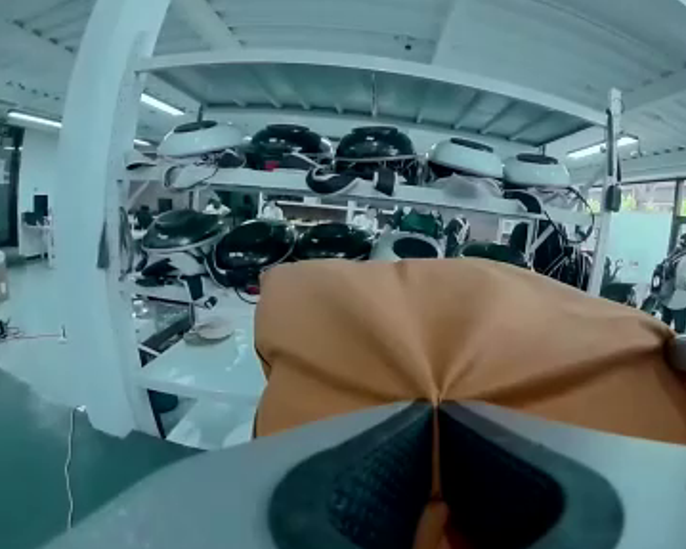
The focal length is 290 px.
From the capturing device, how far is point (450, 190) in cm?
84.0

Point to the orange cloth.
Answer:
(442,341)

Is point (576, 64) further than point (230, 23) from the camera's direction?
No

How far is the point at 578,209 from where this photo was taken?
0.82m

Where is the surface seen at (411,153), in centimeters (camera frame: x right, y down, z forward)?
(23.5, -44.3, 98.1)

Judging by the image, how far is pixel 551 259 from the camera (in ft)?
4.39

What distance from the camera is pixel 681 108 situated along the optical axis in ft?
4.17

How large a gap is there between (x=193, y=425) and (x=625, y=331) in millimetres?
1842

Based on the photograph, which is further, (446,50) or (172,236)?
(446,50)

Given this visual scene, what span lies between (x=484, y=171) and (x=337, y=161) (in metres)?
0.52

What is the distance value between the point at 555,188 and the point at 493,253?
0.35 meters

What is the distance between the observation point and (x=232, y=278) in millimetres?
1067

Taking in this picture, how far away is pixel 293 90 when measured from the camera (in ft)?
3.85

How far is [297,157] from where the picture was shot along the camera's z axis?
92.6cm

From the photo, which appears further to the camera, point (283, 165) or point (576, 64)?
point (576, 64)

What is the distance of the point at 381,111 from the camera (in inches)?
51.57

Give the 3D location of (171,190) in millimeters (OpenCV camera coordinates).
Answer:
(-590, -270, 946)

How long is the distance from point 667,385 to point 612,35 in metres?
2.53
